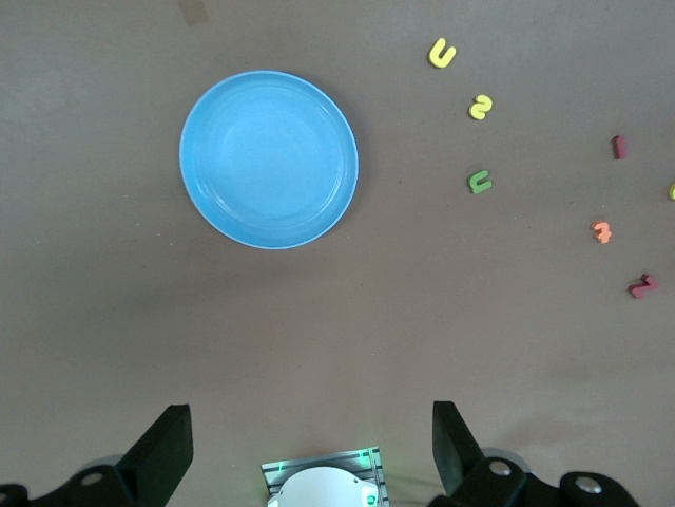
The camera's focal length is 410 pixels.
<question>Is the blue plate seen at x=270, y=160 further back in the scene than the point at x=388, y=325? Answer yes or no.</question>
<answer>no</answer>
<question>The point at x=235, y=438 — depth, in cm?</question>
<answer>64.2 centimeters from the camera.</answer>
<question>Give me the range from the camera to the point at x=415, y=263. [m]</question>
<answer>About 0.536 meters.</answer>
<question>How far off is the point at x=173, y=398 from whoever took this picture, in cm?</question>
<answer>The camera is 60.6 centimeters from the point at x=173, y=398.</answer>
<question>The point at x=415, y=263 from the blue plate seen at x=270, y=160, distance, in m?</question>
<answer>My estimate is 0.224 meters.</answer>
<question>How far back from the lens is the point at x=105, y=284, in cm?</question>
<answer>I'd say 52.9 centimeters.</answer>
